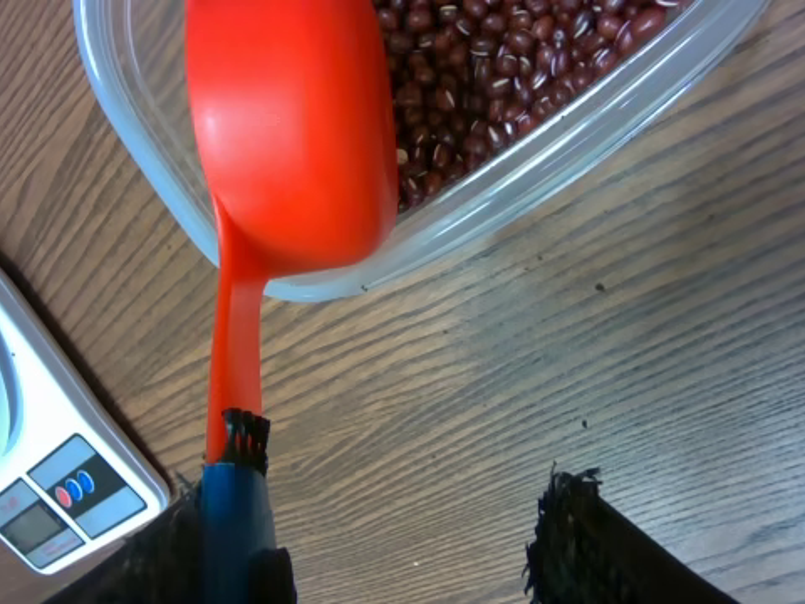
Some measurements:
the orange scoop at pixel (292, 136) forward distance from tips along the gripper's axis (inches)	1.5
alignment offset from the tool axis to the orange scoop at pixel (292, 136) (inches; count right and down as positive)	-0.9, -2.2
